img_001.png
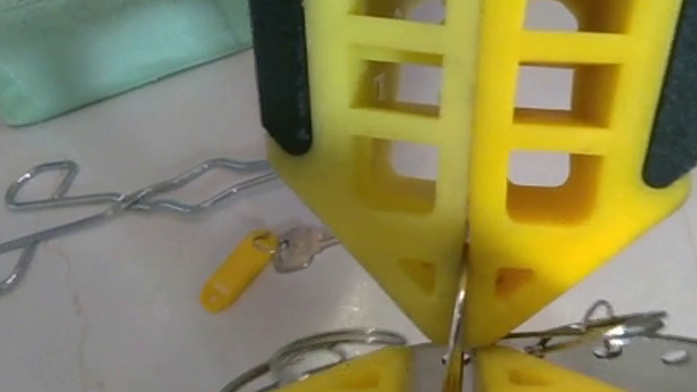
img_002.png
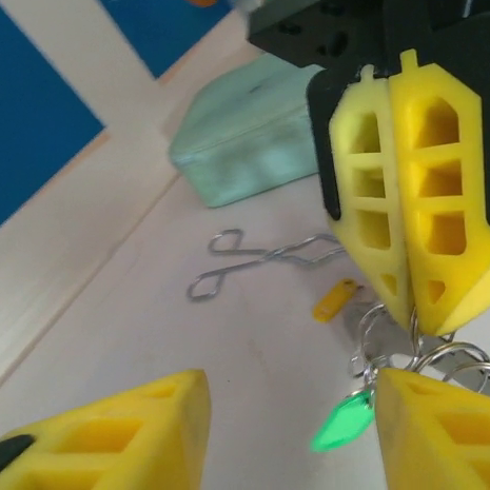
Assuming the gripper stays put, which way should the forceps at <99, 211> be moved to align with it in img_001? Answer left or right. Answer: Right
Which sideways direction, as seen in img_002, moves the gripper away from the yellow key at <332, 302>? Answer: Left
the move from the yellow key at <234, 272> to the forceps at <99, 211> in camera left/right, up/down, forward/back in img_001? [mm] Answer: Left by 102 millimeters, up by 24 millimeters, forward by 63 millimeters
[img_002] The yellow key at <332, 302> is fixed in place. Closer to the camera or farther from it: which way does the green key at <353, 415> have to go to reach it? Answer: Farther
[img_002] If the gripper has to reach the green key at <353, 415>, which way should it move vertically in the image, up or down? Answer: Down
